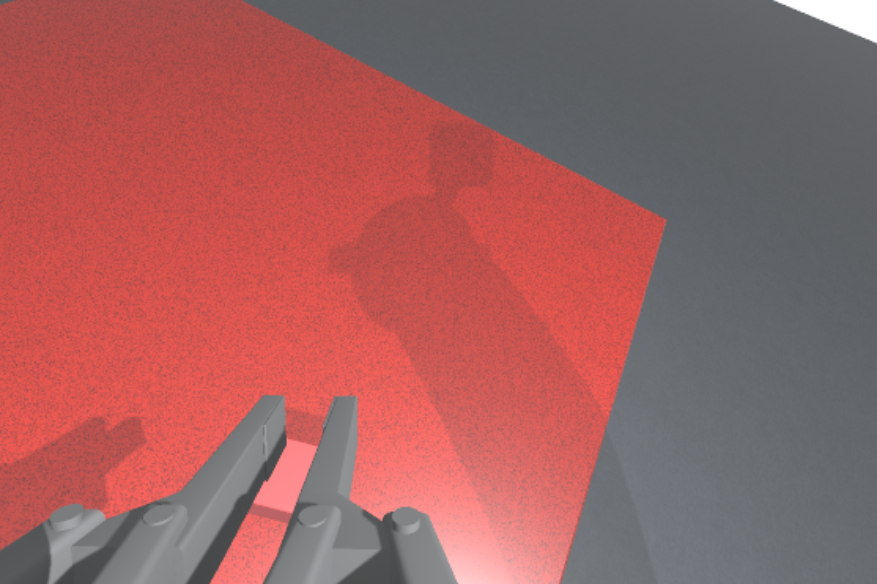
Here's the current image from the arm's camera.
Looking through the wrist camera, do I go up or down to face the block @ (284, 482) head-on?
Down.
Gripper-to-pixel (539, 573) alignment offset, please. (in cm)
12.2 cm right, 23.0 cm down.
How far is the block @ (284, 482) displaced sideways from the gripper fingers, in cm?
6.3 cm left.
